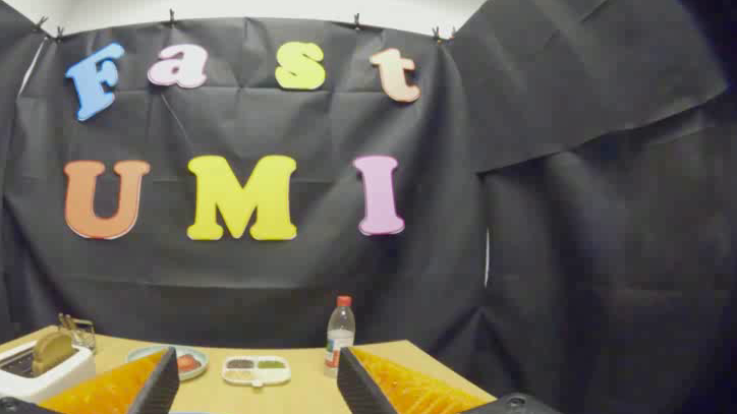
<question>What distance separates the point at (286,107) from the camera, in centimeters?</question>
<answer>Approximately 109.0 cm.</answer>
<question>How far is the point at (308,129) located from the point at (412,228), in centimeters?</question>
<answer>Approximately 53.5 cm.</answer>
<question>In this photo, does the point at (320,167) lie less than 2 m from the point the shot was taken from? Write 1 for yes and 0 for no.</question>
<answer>1</answer>
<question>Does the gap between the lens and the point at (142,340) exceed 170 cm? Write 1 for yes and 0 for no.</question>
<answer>0</answer>
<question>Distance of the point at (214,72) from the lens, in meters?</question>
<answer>Approximately 1.014 m.</answer>
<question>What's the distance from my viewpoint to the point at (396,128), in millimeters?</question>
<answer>Approximately 1189 mm.</answer>
